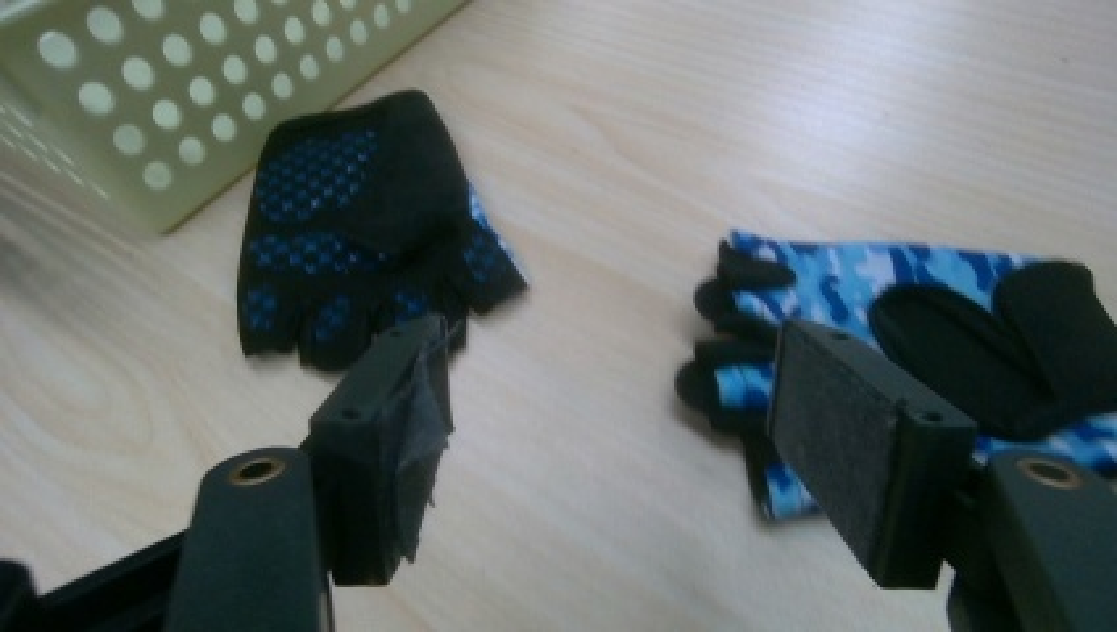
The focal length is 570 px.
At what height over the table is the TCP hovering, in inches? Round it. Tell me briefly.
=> I'd estimate 2 in.
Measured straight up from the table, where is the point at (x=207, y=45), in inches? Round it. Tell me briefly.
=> It's 2 in up.
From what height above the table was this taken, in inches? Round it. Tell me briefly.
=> The camera is at 6 in.
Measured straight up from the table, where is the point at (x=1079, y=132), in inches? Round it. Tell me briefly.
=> It's 0 in up.
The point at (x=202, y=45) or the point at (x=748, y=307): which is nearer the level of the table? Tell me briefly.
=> The point at (x=748, y=307) is lower.
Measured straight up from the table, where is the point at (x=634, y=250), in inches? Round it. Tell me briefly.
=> It's 0 in up.
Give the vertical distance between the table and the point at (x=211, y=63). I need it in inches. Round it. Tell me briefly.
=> Its height is 2 in.
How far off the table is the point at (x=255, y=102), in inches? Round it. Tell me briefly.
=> It's 1 in up.
